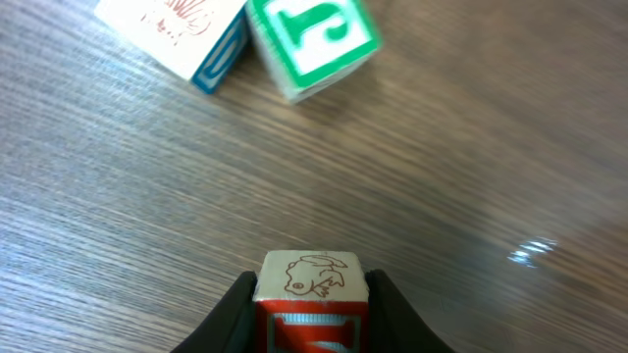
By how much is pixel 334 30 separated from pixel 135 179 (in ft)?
0.290

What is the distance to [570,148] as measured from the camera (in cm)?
14.0

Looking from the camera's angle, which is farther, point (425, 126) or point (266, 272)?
point (425, 126)

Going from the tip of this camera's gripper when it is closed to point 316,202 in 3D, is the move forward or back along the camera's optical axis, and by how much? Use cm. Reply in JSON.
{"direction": "forward", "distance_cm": 3.2}

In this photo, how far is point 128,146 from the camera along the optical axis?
4.59 inches

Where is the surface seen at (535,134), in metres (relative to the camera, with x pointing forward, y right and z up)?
(0.137, 0.095, 0.018)

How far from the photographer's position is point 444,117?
0.131m

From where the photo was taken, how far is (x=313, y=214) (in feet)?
0.419

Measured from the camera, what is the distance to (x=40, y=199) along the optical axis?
11.5cm

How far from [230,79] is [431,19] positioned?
0.083 m

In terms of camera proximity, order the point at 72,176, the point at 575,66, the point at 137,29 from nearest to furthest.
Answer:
the point at 137,29
the point at 72,176
the point at 575,66

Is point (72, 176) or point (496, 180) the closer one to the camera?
point (72, 176)

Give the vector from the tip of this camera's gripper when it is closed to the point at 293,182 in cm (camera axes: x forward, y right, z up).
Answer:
(3.0, -0.7, 3.1)

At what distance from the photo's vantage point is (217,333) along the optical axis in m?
0.060

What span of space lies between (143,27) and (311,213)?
83 millimetres

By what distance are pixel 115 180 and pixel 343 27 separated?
0.097 metres

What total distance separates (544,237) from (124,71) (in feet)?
0.612

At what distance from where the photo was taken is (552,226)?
142mm

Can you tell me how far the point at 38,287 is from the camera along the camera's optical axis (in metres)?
0.117

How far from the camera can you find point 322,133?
0.125m

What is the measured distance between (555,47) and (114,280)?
0.203 metres

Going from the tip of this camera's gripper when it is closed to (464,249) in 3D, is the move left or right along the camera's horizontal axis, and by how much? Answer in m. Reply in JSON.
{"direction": "right", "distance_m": 0.066}

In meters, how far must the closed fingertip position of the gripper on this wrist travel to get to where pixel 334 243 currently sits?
0.036

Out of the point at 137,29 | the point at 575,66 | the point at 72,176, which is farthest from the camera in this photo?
the point at 575,66

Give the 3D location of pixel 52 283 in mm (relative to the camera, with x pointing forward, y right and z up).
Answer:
(118, -98, -40)

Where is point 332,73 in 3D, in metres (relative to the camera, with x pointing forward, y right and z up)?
(0.094, 0.005, 0.031)

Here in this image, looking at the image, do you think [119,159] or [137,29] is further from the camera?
[119,159]
